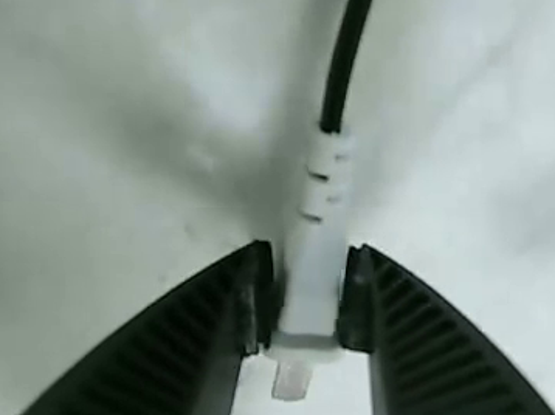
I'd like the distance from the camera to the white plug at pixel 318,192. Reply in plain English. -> Looks like 11.2 centimetres.
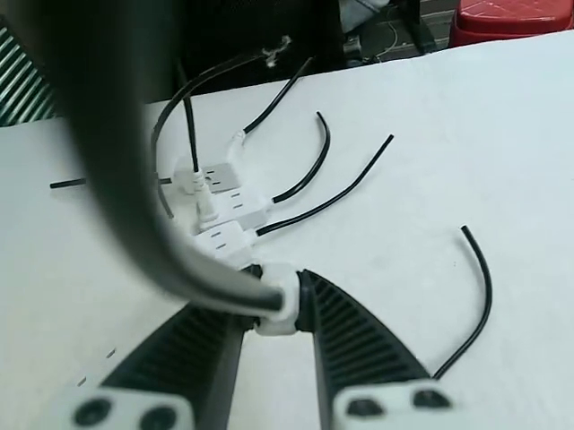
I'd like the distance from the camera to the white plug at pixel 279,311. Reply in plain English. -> Looks like 11.7 centimetres.
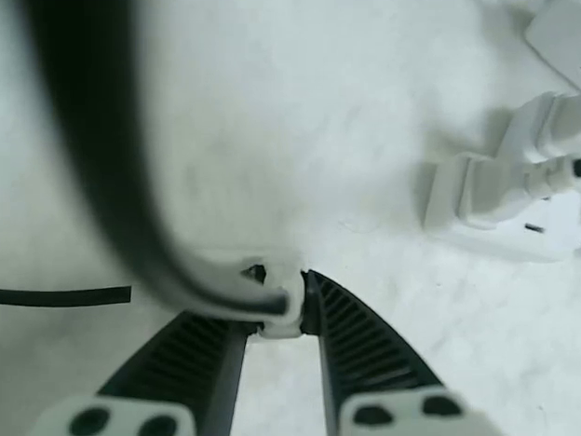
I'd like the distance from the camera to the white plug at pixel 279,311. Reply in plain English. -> Looks like 11.8 centimetres.
